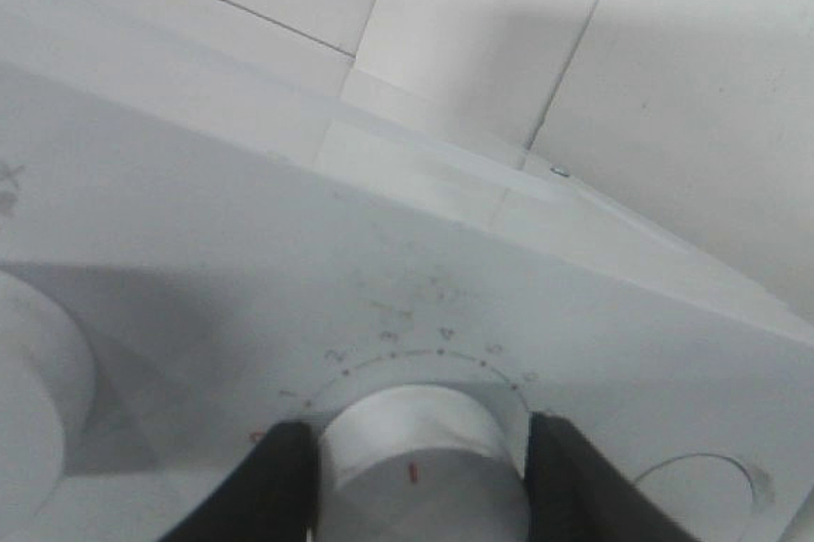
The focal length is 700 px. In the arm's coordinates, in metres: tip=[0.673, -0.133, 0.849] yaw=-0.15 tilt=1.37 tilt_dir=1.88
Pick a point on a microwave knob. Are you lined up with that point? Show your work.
Microwave knob: at (414, 527)
Spot straight below the gripper: (415, 478)
Error right in the picture ≈ 0.001 m
Error up in the picture ≈ -0.009 m
Picture right, in the arm's axes = (cos(yaw), sin(yaw)) = (cos(-0.15), sin(-0.15)) = (0.989, -0.149)
Picture up, in the arm's axes = (-sin(yaw), cos(yaw)) = (0.149, 0.989)
Move = error right * picture right + error up * picture up = 0.001 * (0.989, -0.149) + (-0.009) * (0.149, 0.989) = (0.000, -0.009) m
Target = tip + move = (0.673, -0.133) + (0.000, -0.009) = (0.673, -0.142) m
Distance to move = sqrt(0.000^2 + (-0.009)^2) = 0.009 m
Lined up (within 0.02 m)? 0.009 < 0.02, so yes
